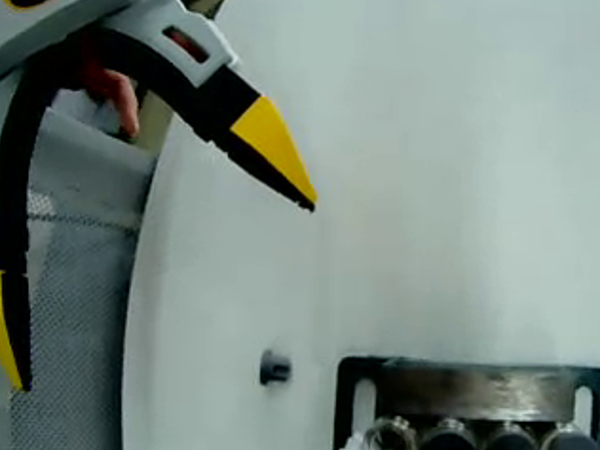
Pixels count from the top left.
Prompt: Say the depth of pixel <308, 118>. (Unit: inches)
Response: around 10.3 in

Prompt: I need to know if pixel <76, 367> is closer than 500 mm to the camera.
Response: yes

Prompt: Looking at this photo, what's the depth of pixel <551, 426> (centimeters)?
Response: around 11.6 cm

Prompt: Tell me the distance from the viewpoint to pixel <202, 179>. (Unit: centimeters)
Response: around 28.0 cm

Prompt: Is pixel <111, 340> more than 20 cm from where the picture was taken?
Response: yes

